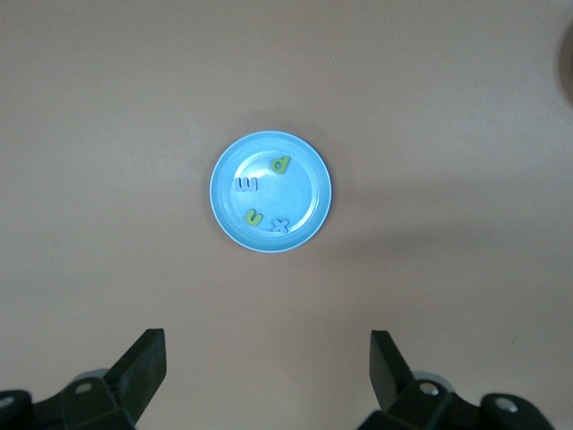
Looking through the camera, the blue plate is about 59.2 cm away.
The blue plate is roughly 20.1 cm across.
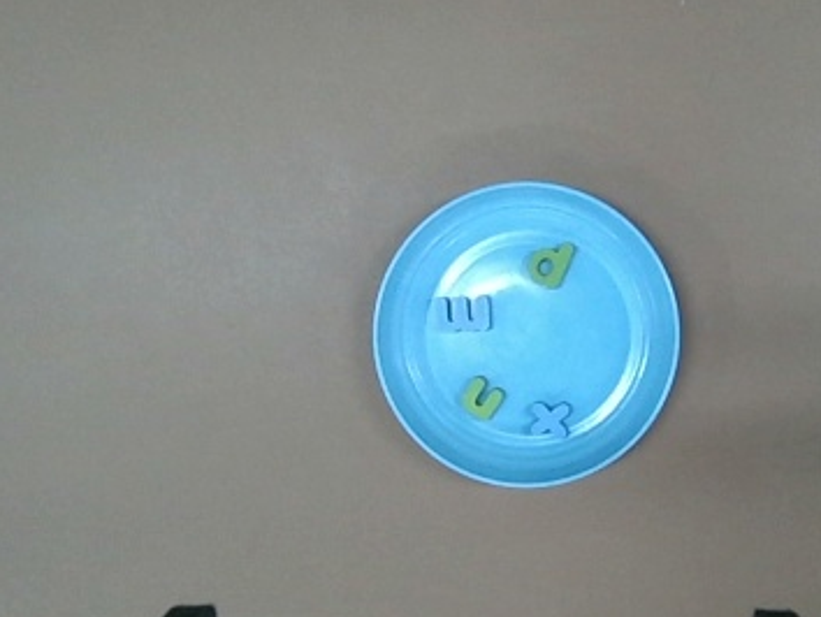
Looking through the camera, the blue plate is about 60.4 cm away.
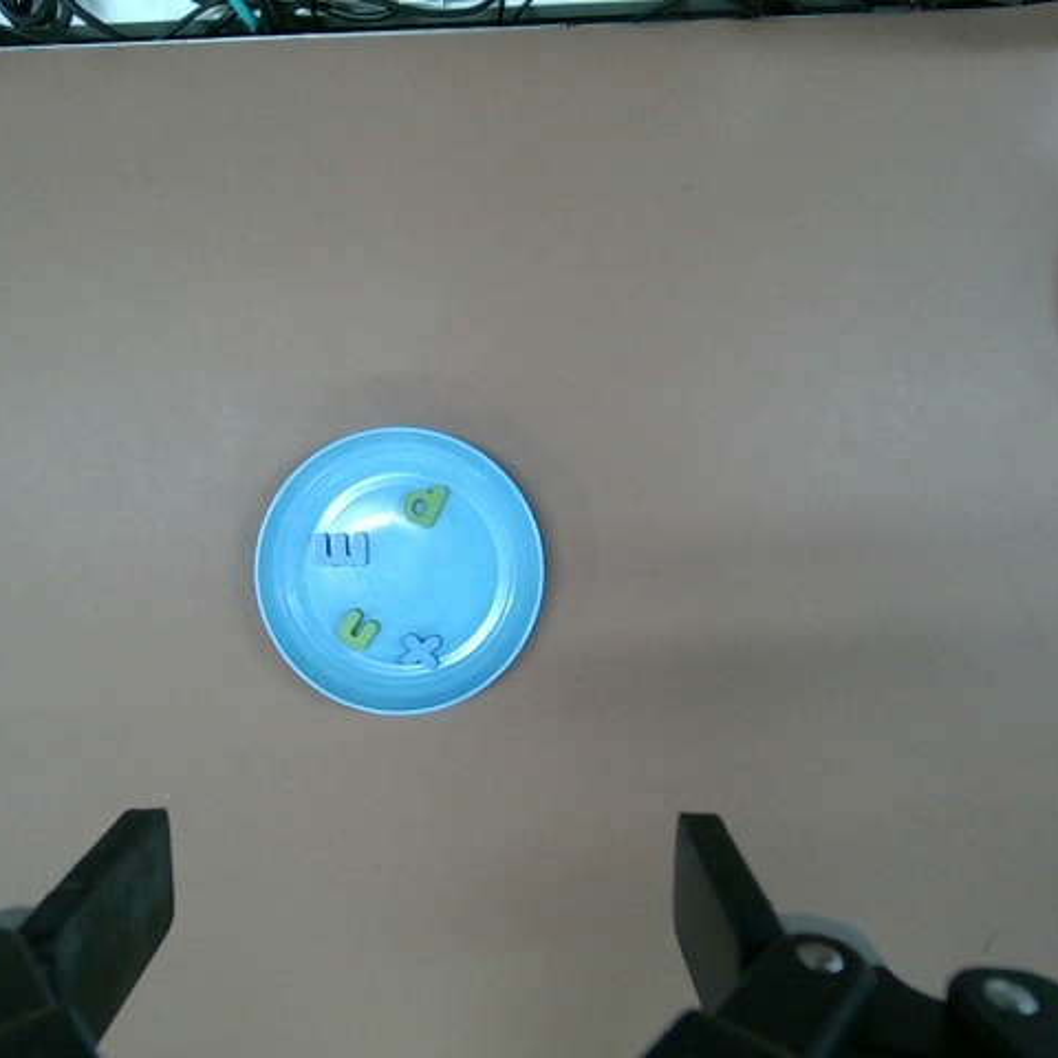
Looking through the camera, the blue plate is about 61.2 cm away.
